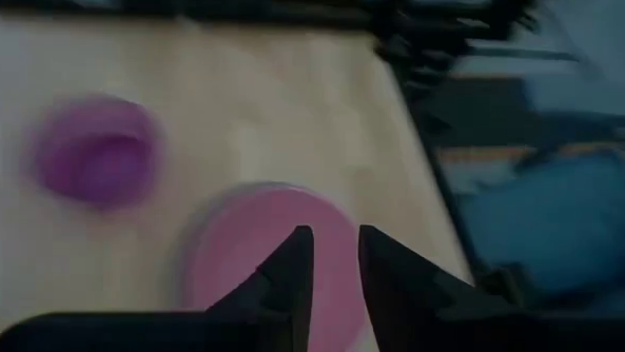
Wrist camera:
The pink bowl at pixel column 248, row 233 closer than 11 centimetres to the lens? (yes/no) Answer: no
Tell me the distance between the pink bowl at pixel column 248, row 233 and the point at column 406, row 284. Use centimeters. Answer: Just about 22.2 centimetres.
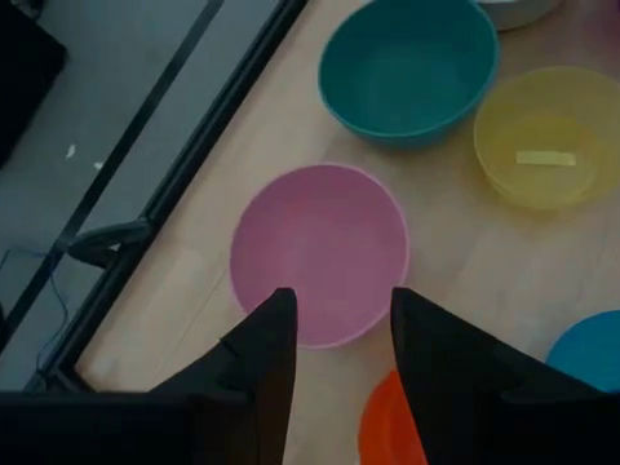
The pink bowl at pixel column 318, row 252 closer than 80 centimetres to the lens? (yes/no) Answer: yes
Tell me the distance between the pink bowl at pixel column 318, row 252 and the point at column 328, row 268. Use centimeters. Answer: Just about 1.7 centimetres.
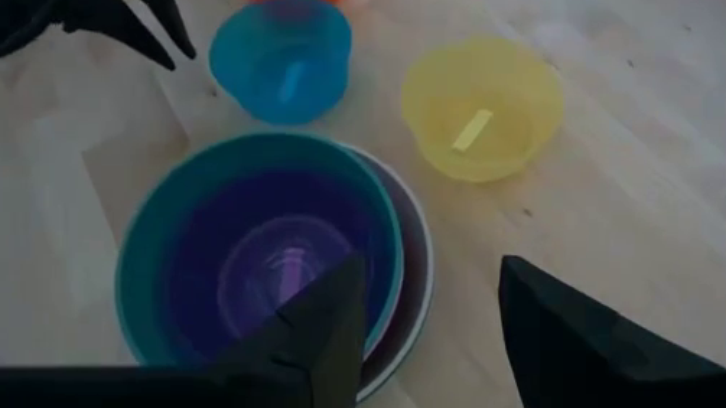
The purple bowl at pixel column 277, row 260 closer than 40 centimetres to the lens? (yes/no) Answer: yes
Tell me the distance between the purple bowl at pixel column 277, row 260 and the teal bowl at pixel column 153, row 260. Use centimeters. Answer: Just about 7.3 centimetres.
